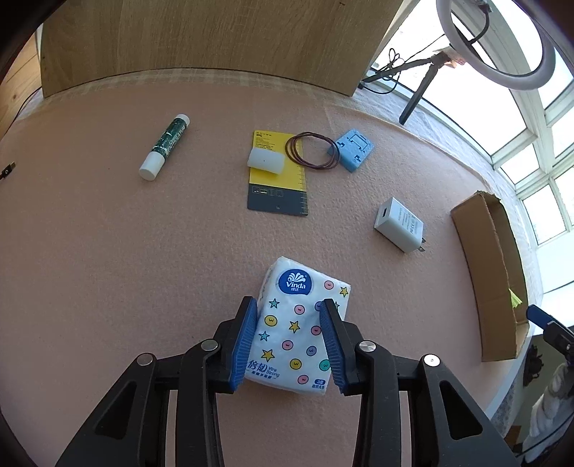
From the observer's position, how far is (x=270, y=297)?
119 mm

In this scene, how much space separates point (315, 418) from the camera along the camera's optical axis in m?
0.12

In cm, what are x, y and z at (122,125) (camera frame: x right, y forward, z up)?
(-16.8, 15.2, 12.1)

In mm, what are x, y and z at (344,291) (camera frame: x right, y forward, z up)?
(35, 130, -29)

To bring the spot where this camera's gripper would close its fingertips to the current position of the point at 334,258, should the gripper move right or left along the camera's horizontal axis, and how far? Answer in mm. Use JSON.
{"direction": "right", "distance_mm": 38}

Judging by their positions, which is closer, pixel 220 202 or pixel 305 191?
pixel 220 202

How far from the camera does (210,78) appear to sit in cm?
21.5

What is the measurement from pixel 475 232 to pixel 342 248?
23.0cm

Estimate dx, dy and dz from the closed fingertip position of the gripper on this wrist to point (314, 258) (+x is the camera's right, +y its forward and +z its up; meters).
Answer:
(0.020, 0.038, 0.024)

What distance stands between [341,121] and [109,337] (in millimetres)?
330

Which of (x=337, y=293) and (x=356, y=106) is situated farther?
(x=356, y=106)

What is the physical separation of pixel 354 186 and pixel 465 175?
0.41 metres

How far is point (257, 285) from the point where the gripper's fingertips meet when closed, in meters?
0.03

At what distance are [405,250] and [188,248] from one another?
0.20m

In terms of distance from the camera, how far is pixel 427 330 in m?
0.18

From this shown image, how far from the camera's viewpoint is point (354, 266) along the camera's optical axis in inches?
7.01

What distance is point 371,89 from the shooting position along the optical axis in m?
0.36

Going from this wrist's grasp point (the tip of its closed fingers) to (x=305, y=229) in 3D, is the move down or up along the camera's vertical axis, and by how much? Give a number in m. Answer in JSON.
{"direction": "up", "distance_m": 0.047}

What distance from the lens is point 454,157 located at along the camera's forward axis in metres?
0.38

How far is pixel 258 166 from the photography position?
0.17 metres

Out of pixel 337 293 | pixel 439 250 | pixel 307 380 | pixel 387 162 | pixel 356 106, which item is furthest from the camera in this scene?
pixel 356 106

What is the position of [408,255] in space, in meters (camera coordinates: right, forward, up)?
(0.125, 0.206, -0.012)

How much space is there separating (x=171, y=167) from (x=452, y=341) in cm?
34.4

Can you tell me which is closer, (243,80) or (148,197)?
(148,197)

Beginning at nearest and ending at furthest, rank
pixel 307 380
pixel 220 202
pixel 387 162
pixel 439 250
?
pixel 307 380, pixel 220 202, pixel 439 250, pixel 387 162

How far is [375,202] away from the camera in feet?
0.71

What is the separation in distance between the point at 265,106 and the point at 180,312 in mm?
229
